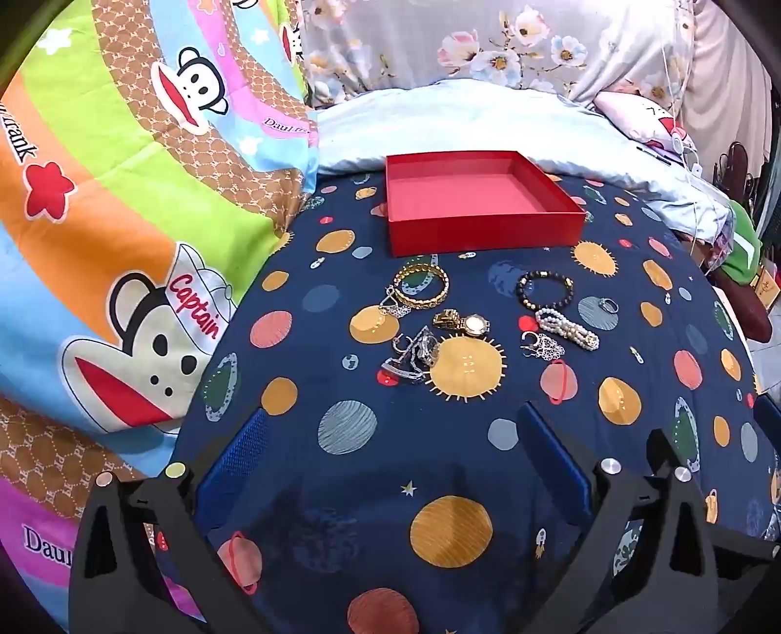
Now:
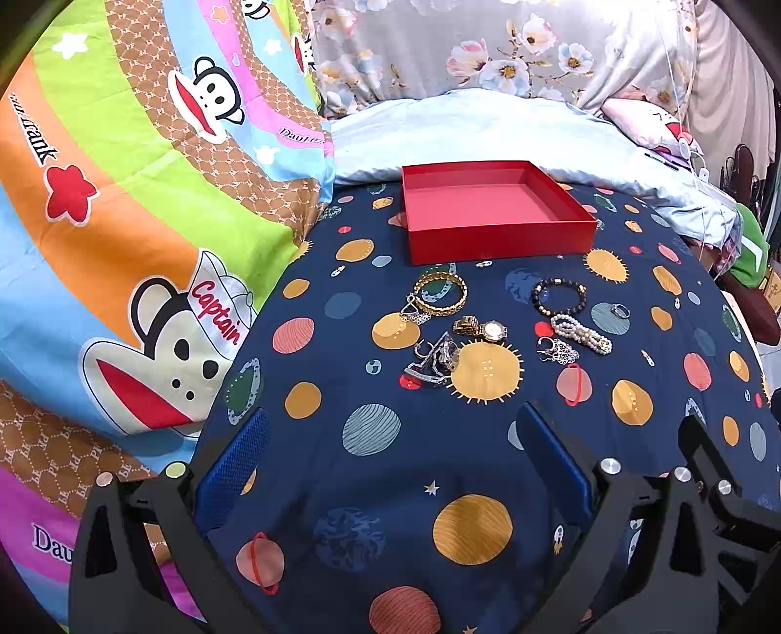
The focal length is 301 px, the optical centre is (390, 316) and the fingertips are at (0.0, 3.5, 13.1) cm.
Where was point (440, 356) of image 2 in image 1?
[418, 351]
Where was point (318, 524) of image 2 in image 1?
[293, 524]
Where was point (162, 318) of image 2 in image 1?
[140, 313]
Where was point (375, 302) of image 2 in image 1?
[353, 295]
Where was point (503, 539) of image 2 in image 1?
[483, 542]
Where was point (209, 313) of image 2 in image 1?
[187, 307]
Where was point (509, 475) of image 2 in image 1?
[490, 475]
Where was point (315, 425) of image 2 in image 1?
[291, 422]
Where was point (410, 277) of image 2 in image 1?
[391, 269]
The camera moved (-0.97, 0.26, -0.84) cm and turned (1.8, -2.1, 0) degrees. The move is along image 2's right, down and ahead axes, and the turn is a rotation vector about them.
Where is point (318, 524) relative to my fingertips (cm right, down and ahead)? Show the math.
Same point in image 1: (293, 524)
Lens distortion: too large to triangulate
Depth by eye ≈ 17.0 cm
Right of the camera ≈ -5.1 cm
Down from the camera ≈ 14.6 cm
From the fingertips = (right, down, depth) - fingertips = (-5.1, 14.6, 17.0) - (0.0, 3.5, 13.1) = (-5.1, 11.1, 3.9) cm
Would the fingertips close on that exact spot? no
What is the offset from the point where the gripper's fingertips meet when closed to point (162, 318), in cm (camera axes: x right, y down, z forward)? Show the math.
Same point in image 1: (140, 313)
Lens distortion: too large to triangulate
Depth by eye ≈ 23.7 cm
Right of the camera ≈ -22.9 cm
Down from the camera ≈ 0.2 cm
From the fingertips = (right, down, depth) - fingertips = (-22.9, 0.2, 23.7) - (0.0, 3.5, 13.1) = (-22.9, -3.3, 10.6) cm
Would the fingertips close on that exact spot? no
